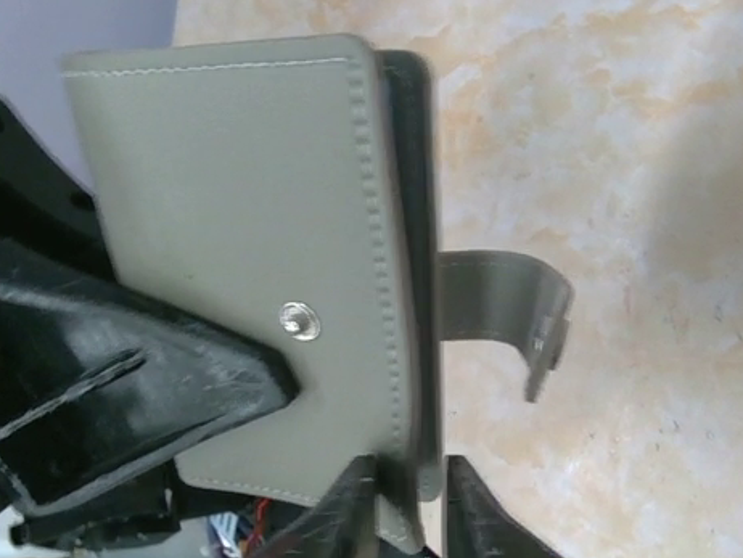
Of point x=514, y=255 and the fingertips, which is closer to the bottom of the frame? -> The fingertips.
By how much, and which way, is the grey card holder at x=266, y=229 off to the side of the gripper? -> Left 2.7 centimetres.
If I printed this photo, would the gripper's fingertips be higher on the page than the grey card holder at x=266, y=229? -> No.
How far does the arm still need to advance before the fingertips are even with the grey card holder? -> About 2.6 centimetres.
